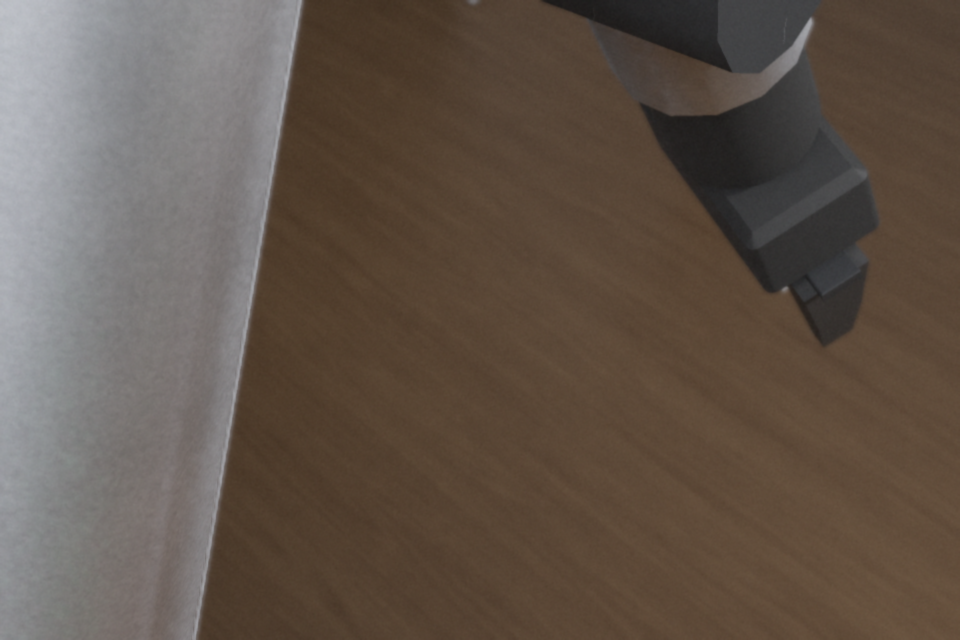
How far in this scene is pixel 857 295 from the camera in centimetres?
53.9

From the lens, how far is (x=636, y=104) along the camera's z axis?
249.0 cm

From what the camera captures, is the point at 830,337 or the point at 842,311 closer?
the point at 842,311

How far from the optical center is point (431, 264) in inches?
84.31

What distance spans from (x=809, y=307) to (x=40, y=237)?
358 mm

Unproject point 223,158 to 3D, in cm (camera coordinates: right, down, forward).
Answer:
(-3.7, -2.3, 21.3)

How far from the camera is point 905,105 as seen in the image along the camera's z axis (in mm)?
2512

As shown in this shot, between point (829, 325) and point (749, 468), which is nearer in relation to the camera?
point (829, 325)

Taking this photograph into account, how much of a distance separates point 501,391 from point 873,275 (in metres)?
0.599

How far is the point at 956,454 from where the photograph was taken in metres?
1.876

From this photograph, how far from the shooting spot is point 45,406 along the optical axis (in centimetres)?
21.8

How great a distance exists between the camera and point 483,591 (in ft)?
5.529

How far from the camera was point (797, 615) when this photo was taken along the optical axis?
1.672 meters

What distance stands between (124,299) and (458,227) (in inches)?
78.83

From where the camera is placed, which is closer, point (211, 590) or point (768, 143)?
point (768, 143)

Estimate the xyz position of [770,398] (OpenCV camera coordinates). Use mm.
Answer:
(378, 102, 1945)

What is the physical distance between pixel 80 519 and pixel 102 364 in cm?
2.7

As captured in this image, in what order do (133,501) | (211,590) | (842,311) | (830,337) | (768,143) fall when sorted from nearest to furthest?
(133,501) → (768,143) → (842,311) → (830,337) → (211,590)

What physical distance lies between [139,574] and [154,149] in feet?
0.243

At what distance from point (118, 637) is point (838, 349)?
6.108 feet

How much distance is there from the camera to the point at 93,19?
194 millimetres

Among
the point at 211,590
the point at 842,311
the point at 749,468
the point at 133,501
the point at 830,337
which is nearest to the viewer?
the point at 133,501

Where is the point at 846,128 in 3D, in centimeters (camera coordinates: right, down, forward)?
(60.1, -31.4, 245.2)
